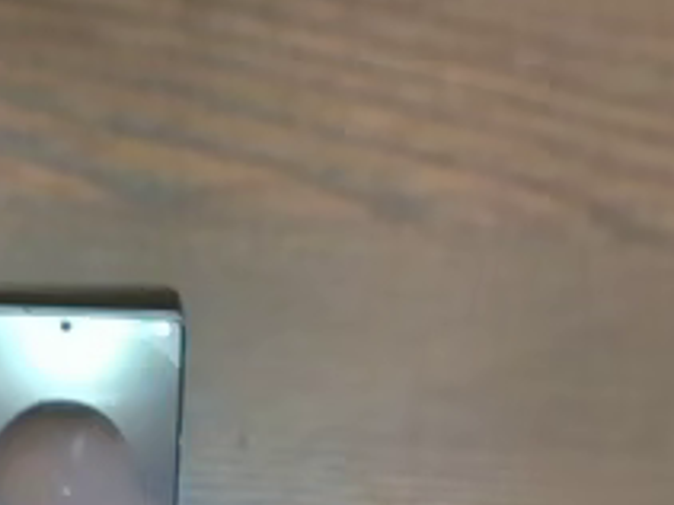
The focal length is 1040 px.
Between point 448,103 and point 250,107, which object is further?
point 448,103

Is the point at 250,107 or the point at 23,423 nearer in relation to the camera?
the point at 23,423

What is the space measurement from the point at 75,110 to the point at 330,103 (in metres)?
0.086

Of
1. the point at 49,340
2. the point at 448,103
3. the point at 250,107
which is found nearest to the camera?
the point at 49,340

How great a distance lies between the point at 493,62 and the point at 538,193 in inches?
1.89

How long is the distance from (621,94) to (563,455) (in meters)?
0.129

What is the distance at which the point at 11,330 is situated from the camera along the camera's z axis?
1.037 feet

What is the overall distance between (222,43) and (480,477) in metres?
0.173

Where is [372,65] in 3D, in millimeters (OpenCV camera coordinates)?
(11, -64, 360)

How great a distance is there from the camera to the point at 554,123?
0.381m

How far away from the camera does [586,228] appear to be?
0.385 meters

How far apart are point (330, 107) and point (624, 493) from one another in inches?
6.77

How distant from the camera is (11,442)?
1.058 feet

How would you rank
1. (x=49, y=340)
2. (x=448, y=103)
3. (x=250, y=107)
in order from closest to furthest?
(x=49, y=340) → (x=250, y=107) → (x=448, y=103)

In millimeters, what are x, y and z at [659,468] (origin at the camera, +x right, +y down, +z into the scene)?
(111, 76, 395)

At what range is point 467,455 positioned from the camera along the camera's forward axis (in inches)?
14.65

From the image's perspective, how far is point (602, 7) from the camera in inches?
15.22

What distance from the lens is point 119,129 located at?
333mm

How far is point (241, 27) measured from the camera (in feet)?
1.133

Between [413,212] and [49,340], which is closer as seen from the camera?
[49,340]

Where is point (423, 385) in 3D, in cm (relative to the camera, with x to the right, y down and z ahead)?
(2.8, 4.5, 36.7)

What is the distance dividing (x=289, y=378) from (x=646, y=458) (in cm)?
13.4

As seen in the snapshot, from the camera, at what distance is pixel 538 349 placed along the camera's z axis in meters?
0.380
